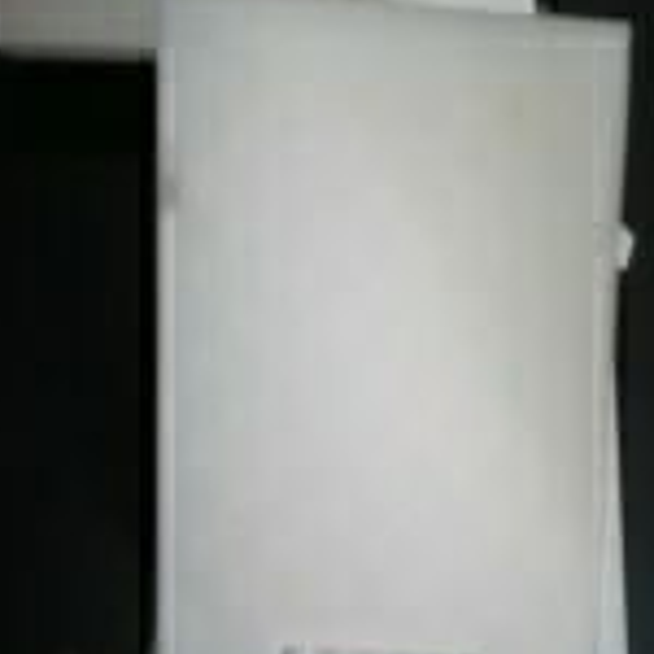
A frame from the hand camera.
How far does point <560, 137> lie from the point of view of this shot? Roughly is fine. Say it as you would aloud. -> Eight centimetres.
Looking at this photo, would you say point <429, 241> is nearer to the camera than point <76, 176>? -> Yes.
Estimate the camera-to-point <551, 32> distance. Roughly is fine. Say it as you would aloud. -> Eight centimetres.
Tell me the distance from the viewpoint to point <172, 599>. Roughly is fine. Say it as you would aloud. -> Nine centimetres.
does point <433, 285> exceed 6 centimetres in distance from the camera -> Yes.
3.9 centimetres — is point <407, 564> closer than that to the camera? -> No.
